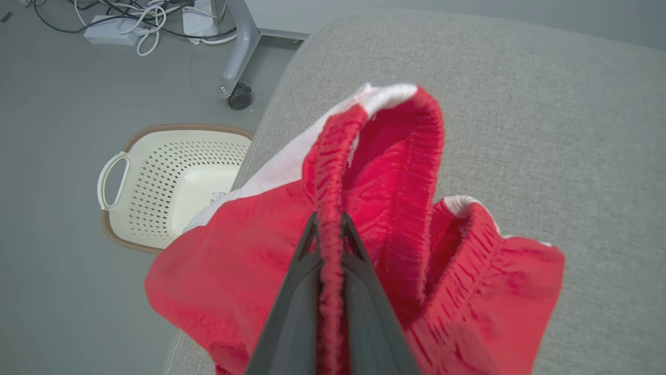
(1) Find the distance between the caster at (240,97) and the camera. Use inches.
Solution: 26.2
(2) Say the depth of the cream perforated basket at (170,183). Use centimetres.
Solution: 60.8
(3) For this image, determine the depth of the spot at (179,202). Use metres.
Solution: 0.616
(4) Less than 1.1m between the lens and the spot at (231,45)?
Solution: Yes
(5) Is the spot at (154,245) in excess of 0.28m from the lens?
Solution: Yes
